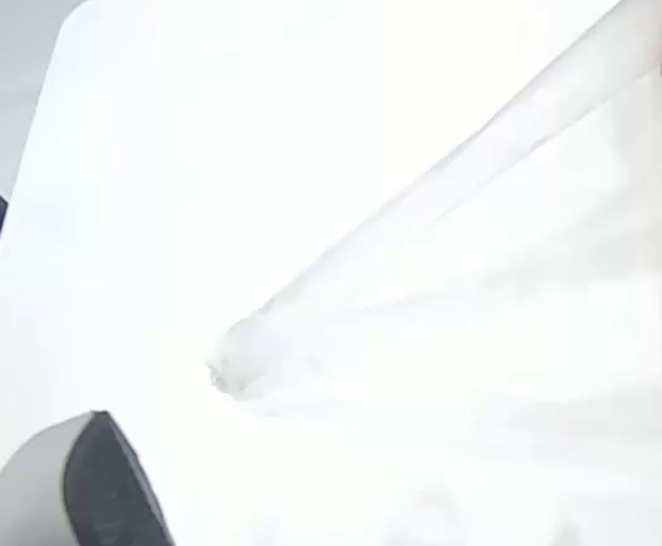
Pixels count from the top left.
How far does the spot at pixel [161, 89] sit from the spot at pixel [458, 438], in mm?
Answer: 289
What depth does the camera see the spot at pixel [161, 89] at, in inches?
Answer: 16.2
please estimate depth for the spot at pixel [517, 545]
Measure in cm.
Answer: 20.4
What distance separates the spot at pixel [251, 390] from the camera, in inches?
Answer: 10.7
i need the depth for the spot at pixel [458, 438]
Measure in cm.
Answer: 23.5
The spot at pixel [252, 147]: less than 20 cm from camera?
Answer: no
